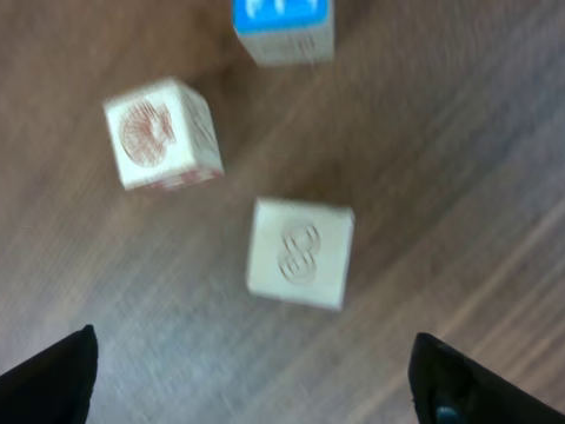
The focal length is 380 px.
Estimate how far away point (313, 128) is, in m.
0.145
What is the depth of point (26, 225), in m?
0.183
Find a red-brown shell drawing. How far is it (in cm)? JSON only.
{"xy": [147, 136], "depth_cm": 13.1}
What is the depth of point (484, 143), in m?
0.130
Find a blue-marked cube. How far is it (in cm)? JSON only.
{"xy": [284, 27], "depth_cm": 11.8}
